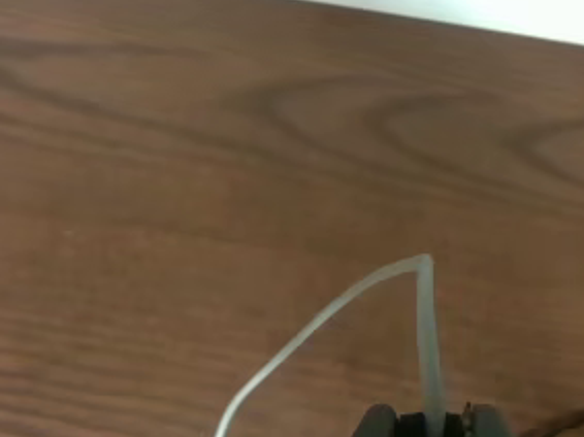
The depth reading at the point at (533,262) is 46cm.
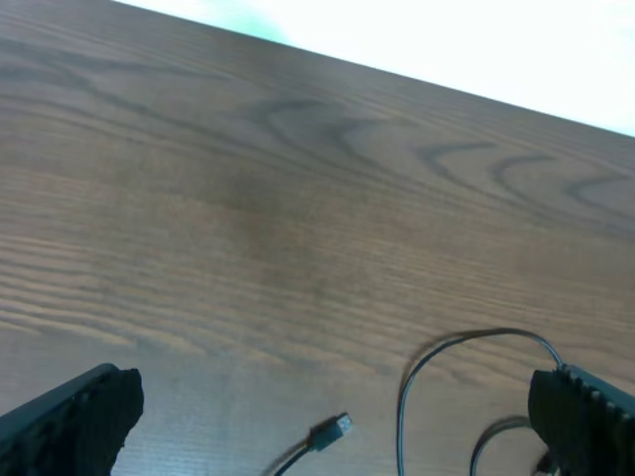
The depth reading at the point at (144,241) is 41cm.
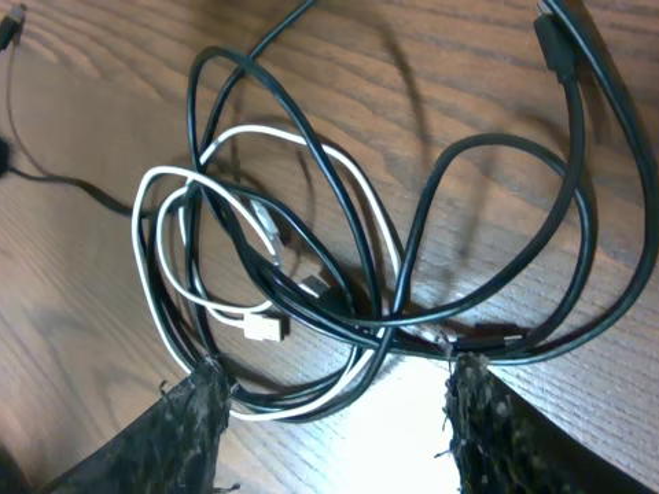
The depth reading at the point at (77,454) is 36cm.
